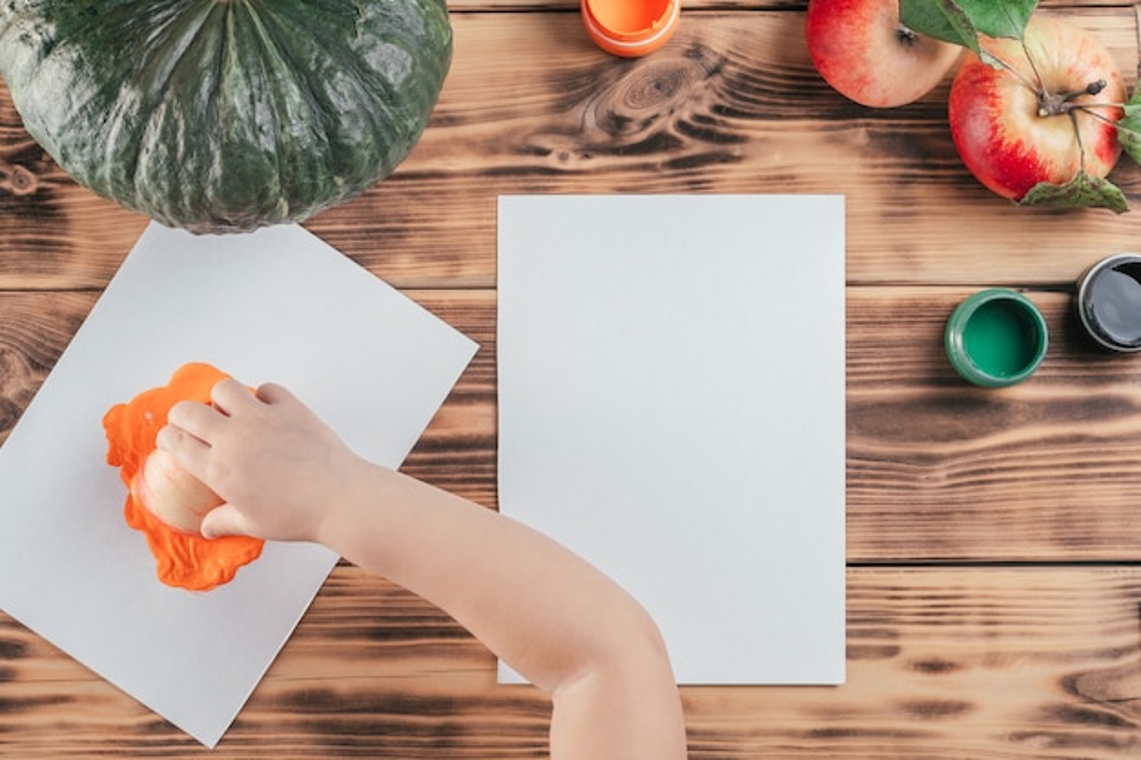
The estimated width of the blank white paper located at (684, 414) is 15 centimeters.
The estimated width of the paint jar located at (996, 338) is 4 centimeters.
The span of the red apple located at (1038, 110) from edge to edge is 7 centimeters.
